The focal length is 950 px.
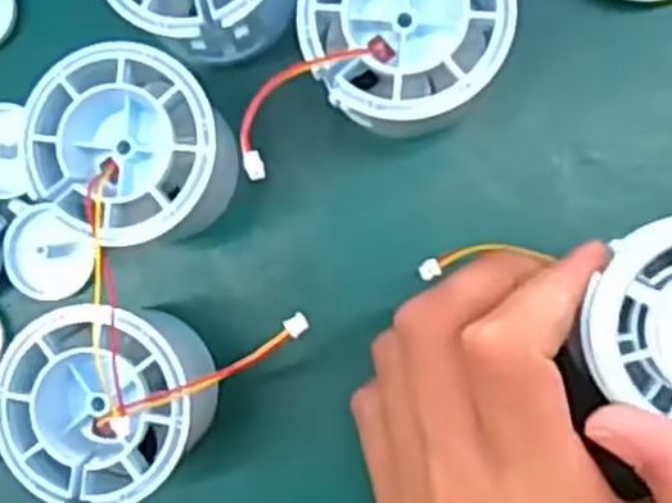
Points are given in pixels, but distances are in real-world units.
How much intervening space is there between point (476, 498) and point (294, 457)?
0.081 m

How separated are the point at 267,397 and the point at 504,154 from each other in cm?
10.8

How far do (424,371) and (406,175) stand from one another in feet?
0.254

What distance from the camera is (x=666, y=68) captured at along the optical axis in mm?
299

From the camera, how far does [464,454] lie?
0.243 metres

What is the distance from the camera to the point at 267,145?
0.306 metres

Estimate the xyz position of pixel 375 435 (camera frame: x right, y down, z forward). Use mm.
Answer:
(11, 53, 278)

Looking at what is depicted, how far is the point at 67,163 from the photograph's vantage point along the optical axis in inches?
10.16

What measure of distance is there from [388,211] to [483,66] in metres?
0.071

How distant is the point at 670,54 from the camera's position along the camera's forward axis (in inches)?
11.76

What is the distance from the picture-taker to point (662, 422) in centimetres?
22.9

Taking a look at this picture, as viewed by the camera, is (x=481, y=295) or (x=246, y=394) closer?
(x=481, y=295)

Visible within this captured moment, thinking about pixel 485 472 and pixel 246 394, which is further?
pixel 246 394

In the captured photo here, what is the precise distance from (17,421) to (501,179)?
0.165m

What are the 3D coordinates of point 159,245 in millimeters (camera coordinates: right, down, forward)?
(-58, -2, 306)

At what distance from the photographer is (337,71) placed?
0.250 meters

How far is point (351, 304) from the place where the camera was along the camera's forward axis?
0.304m

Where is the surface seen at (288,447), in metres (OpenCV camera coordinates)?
(-0.016, 0.063, 0.307)

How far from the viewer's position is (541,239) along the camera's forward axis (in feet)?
0.995

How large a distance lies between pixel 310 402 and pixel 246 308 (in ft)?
0.121
